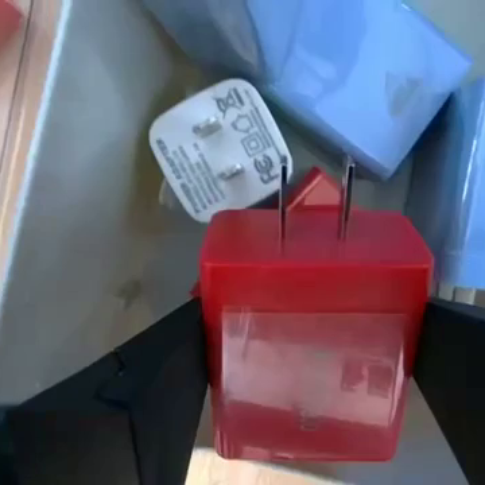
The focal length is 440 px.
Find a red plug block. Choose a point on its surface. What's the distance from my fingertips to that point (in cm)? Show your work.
Where the fingertips would meet: pixel (313, 316), depth: about 10.9 cm
Red plug block: pixel (315, 298), depth: about 8.6 cm
Ahead = object depth - fingertip depth = 8.6 - 10.9 = -2.3 cm
Right of the fingertips: about -0.2 cm
Down from the fingertips: about -0.7 cm
Distance = sqrt(ahead^2 + right^2 + down^2) = sqrt((-2.3)^2 + (-0.2)^2 + (-0.7)^2) = 2.4 cm
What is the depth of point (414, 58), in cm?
12.2
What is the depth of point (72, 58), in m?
0.079
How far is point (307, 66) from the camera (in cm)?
11.8
